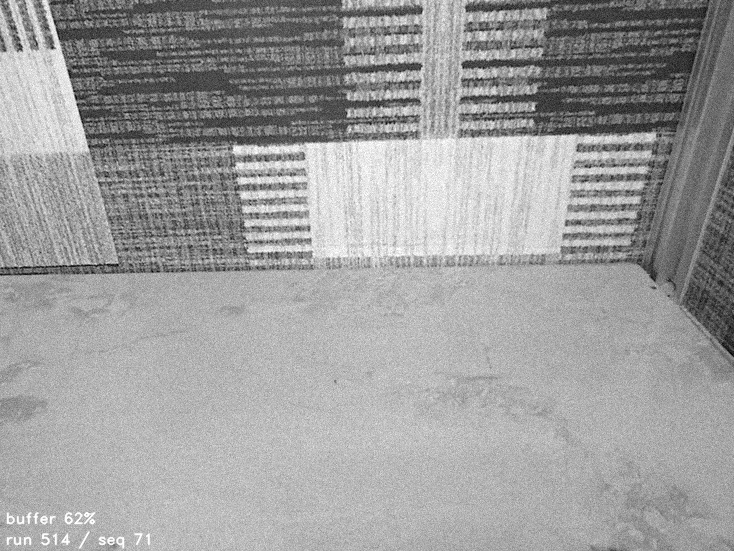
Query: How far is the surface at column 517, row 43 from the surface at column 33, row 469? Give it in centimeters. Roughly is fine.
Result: Around 46 cm.
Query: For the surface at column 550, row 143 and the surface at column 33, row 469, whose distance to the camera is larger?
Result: The surface at column 550, row 143 is further.
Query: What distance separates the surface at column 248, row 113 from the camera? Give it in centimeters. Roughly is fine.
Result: Maybe 47 cm.
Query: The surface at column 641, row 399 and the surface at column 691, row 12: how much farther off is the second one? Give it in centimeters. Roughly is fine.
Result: The gap is 10 cm.
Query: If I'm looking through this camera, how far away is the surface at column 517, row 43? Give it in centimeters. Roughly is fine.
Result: I'd say 44 cm.
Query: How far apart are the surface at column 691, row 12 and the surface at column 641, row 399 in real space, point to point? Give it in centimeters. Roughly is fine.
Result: Looks like 31 cm.
